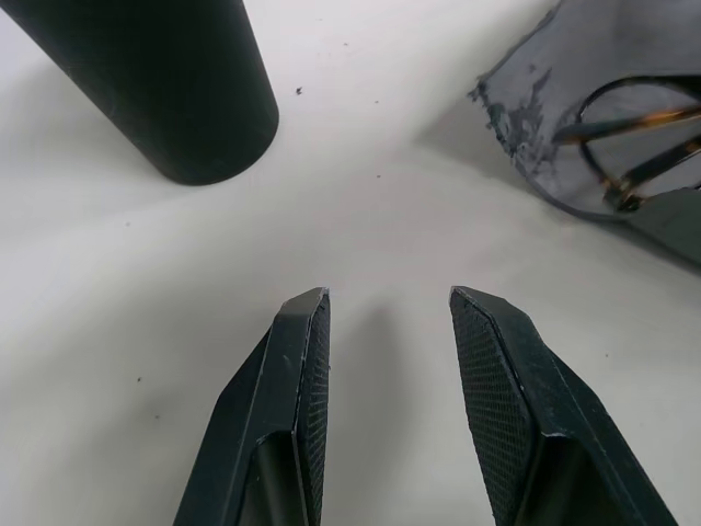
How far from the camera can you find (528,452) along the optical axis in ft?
0.203

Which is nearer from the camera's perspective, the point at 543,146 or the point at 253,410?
the point at 253,410

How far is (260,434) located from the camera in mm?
60

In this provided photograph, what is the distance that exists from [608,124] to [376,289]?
98 millimetres

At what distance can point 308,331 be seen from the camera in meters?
0.077

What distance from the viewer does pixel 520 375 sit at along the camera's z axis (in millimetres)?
67

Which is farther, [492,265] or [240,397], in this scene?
[492,265]

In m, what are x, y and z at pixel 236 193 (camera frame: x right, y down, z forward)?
(-0.045, -0.028, 0.170)

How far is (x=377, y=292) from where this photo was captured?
5.29 inches

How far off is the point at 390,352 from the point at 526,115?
8.8 cm

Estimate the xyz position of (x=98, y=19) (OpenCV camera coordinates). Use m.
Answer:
(-0.067, -0.065, 0.113)

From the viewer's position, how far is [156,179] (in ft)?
0.588

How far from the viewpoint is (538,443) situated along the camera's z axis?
60mm

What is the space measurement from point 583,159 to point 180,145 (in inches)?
5.60

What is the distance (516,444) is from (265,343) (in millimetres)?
43

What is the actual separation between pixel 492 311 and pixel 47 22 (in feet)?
0.442

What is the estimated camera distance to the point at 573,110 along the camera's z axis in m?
0.147

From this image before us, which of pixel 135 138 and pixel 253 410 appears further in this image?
pixel 135 138

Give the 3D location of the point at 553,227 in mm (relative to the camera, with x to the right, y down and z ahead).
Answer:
(65, -12, 139)

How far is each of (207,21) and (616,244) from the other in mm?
142

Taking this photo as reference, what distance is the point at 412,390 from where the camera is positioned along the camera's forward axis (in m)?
0.111
